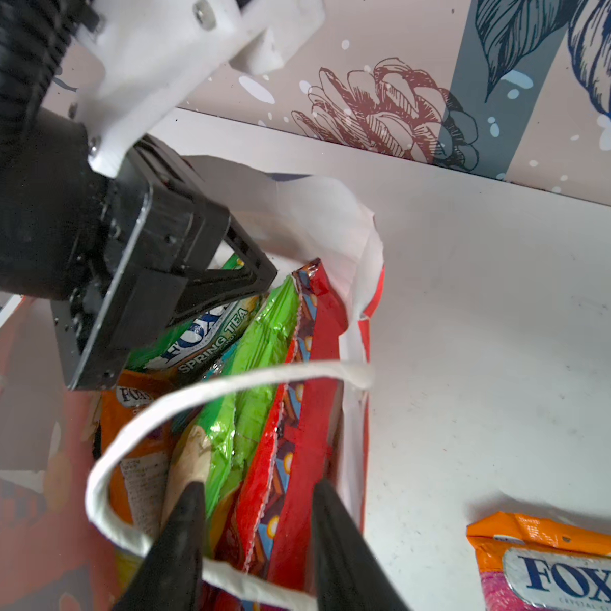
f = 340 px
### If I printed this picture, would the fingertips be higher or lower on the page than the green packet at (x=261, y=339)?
lower

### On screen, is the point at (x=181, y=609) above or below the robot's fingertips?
below

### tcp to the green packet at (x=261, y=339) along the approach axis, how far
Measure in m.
0.087m

